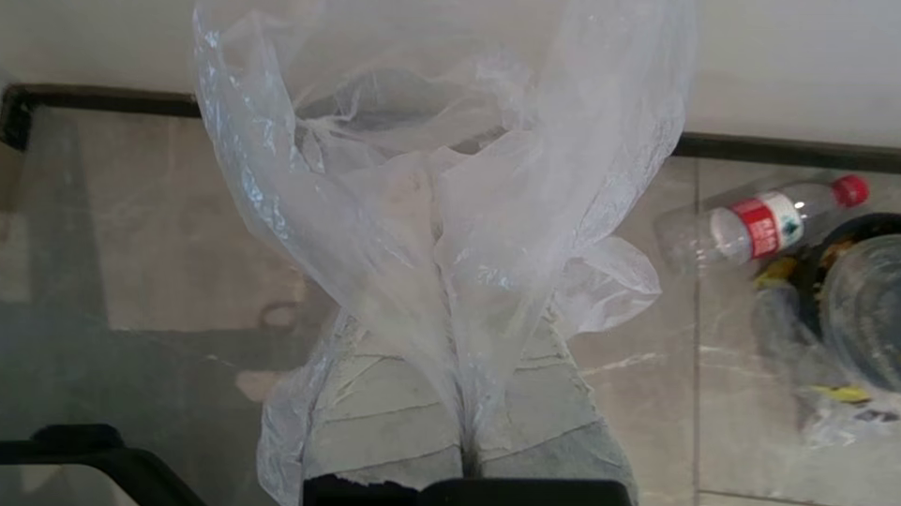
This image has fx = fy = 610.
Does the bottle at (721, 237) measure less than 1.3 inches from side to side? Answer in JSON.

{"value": false}

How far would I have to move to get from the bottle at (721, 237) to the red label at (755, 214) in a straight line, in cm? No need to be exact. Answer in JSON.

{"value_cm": 5}

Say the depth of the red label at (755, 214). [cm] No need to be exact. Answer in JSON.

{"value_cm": 62}

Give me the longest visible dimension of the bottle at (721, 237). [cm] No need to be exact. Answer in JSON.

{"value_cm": 22}

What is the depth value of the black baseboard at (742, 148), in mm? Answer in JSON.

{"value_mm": 674}

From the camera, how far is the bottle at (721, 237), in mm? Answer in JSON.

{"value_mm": 663}

